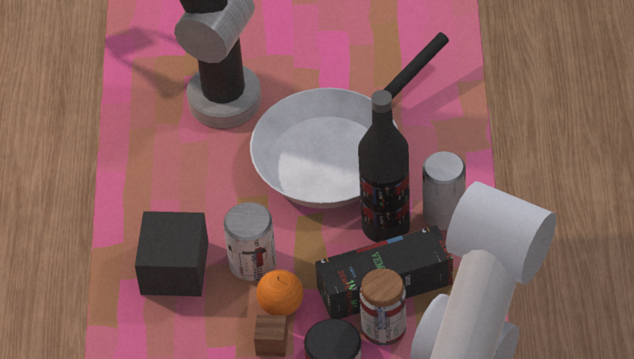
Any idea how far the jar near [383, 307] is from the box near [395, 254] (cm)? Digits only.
13
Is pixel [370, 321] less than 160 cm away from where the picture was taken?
no
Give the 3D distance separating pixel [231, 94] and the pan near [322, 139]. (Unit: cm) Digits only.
17
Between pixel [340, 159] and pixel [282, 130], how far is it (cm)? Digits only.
11
